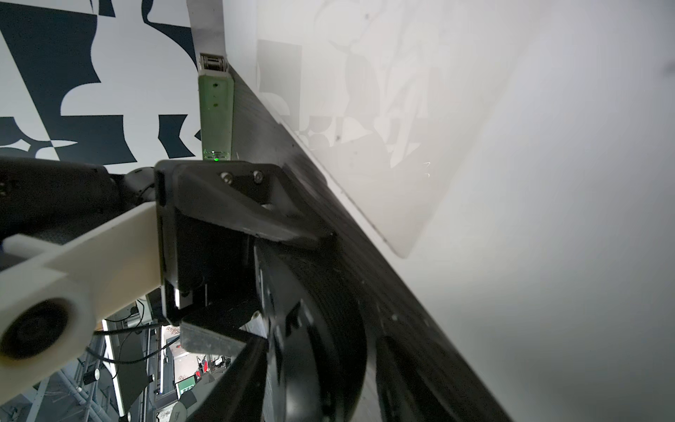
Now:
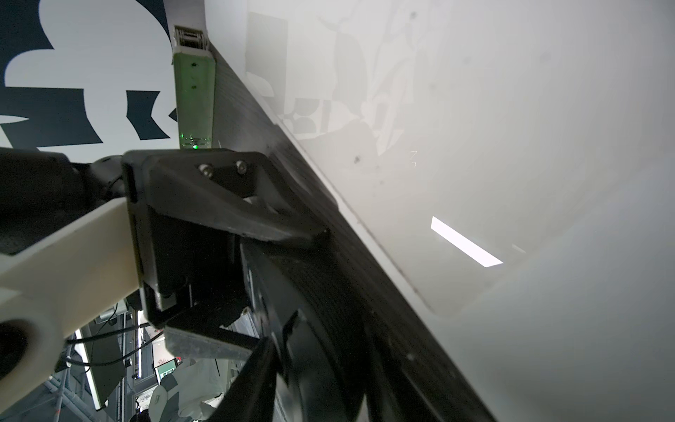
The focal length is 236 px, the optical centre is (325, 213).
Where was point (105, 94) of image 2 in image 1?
[140, 118]
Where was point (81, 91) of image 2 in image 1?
[121, 117]
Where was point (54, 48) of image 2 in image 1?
[101, 82]
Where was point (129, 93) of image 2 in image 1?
[160, 117]
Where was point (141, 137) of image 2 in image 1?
[170, 156]
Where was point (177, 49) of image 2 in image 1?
[202, 72]
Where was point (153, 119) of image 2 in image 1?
[181, 139]
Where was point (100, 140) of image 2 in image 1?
[135, 160]
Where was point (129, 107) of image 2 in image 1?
[160, 129]
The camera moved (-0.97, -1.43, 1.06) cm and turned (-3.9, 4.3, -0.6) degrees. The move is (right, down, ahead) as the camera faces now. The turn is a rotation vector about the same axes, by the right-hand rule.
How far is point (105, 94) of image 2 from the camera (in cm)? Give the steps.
Match in image 1: (140, 118)
Lens distortion: small, but non-square pixels can throw off triangulation
Estimated depth ≈ 47.7 cm
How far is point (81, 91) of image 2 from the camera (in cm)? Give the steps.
Match in image 1: (121, 117)
Lens distortion: small, but non-square pixels can throw off triangulation
Estimated depth ≈ 45.6 cm
